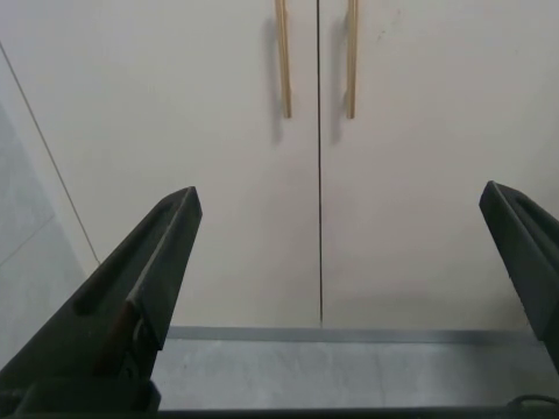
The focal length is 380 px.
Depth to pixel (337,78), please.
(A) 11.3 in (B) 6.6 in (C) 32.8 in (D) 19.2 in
D
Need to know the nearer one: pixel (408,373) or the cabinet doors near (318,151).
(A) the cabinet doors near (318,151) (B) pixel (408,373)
A
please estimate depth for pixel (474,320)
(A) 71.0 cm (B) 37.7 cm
A
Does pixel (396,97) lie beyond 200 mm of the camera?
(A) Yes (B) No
A
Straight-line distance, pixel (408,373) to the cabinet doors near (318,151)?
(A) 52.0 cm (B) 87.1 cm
A
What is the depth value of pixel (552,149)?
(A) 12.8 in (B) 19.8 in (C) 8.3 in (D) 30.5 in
B
